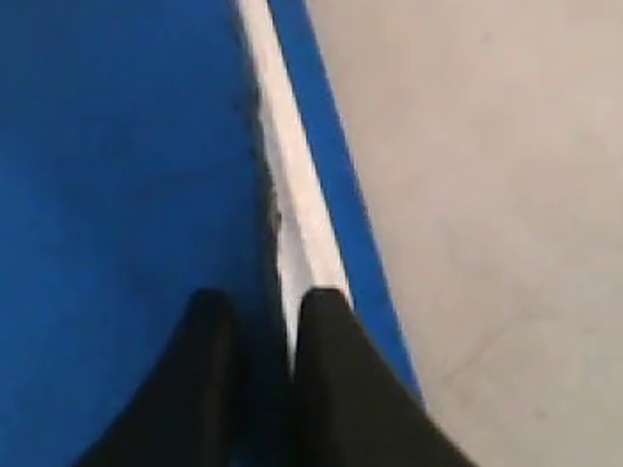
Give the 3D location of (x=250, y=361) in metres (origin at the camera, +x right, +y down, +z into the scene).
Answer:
(-0.007, 0.014, 0.097)

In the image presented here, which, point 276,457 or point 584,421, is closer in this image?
point 276,457

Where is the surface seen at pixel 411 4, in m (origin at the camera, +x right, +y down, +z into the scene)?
(0.018, -0.040, 0.151)

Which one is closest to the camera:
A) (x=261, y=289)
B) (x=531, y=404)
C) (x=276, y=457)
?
(x=276, y=457)

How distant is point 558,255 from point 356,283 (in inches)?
1.33

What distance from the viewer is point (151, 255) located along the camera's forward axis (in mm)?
138

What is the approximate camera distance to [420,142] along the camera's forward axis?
15.2cm

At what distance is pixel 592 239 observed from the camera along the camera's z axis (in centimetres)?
14.1

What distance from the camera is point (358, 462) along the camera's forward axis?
0.08 m

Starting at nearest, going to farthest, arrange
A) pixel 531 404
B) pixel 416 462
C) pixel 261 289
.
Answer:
pixel 416 462
pixel 261 289
pixel 531 404

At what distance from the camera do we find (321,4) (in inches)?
6.27

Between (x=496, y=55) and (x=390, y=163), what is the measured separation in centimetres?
2.6

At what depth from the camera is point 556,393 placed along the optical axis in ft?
0.48

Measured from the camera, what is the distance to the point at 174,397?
0.09m

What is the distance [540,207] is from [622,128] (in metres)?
0.02

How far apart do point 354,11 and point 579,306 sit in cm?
6.3

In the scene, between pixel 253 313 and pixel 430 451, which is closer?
pixel 430 451

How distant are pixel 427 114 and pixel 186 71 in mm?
43

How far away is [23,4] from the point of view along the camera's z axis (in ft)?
0.51

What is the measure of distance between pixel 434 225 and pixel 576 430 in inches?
1.51

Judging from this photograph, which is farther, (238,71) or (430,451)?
(238,71)

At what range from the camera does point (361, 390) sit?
0.301 ft

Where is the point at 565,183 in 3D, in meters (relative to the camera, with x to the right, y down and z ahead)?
(0.040, -0.008, 0.142)
